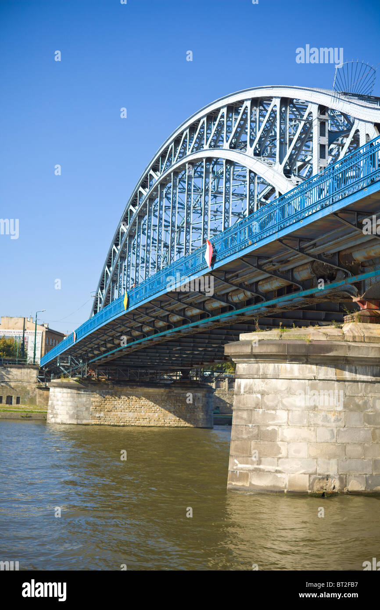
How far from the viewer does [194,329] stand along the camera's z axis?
31.9m

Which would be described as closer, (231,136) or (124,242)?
(231,136)

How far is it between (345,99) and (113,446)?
77.7ft

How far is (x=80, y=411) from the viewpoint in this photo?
54.9 m

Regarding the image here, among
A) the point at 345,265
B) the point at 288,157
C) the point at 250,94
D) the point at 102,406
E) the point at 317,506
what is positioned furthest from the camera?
the point at 102,406

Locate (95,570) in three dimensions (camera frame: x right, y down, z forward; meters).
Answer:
(-1.80, 5.03, 10.98)

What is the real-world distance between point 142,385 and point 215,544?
150ft

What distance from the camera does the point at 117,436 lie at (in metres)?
43.3

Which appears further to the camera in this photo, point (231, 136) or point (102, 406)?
point (102, 406)

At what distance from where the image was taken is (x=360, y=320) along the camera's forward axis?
1720cm

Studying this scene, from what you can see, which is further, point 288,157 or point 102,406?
point 102,406

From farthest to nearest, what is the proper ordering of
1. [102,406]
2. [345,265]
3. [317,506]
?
[102,406] → [345,265] → [317,506]

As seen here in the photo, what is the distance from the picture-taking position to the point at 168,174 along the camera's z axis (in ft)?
155

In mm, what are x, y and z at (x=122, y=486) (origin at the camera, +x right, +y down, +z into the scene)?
(-2386, 6444, 20547)

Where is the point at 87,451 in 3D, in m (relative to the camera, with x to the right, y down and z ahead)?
(-5.64, 8.08, 32.03)

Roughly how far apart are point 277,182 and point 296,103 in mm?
7610

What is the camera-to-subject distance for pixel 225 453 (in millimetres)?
33000

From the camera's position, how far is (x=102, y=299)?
76.0 m

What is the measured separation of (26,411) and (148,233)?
23.5m

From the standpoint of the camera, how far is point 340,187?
15312mm

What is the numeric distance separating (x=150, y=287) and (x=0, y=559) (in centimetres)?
2037

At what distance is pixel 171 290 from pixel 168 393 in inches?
1292

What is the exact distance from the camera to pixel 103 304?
73938mm
